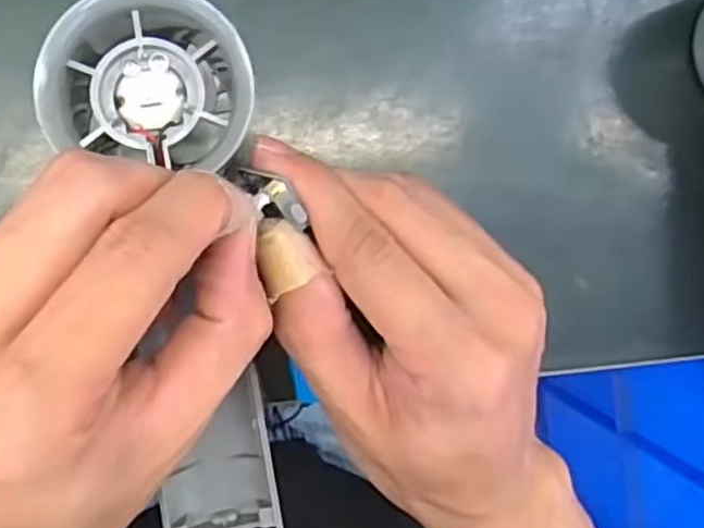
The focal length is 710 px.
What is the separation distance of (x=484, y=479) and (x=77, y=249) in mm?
133

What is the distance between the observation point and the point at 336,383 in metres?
0.20

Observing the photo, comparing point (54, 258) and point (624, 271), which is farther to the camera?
point (624, 271)

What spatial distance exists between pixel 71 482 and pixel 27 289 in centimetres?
4.1

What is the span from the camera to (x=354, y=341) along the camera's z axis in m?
0.20

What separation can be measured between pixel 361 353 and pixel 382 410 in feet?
0.06

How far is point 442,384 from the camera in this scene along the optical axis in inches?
7.37

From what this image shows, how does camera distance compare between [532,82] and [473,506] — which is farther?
[532,82]

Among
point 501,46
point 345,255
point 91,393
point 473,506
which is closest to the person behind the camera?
point 91,393

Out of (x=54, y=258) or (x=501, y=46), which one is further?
(x=501, y=46)

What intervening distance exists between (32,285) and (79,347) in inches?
0.69

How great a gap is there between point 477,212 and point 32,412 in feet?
0.56

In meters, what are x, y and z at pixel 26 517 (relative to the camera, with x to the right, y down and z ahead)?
(-0.066, 0.051, 0.146)

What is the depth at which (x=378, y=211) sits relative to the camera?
0.637ft

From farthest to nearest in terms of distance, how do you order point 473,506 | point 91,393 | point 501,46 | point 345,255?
1. point 501,46
2. point 473,506
3. point 345,255
4. point 91,393

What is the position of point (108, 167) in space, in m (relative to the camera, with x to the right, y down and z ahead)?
(-0.055, -0.022, 0.153)

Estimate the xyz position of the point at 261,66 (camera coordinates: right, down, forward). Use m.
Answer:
(-0.032, -0.071, 0.245)

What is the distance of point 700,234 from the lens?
29.0 cm

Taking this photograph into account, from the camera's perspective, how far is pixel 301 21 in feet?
0.81

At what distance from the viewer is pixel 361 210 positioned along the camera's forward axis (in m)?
0.19

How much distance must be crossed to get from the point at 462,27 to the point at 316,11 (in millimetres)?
54

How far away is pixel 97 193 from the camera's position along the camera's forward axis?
0.489 ft

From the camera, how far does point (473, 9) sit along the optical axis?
0.838 feet
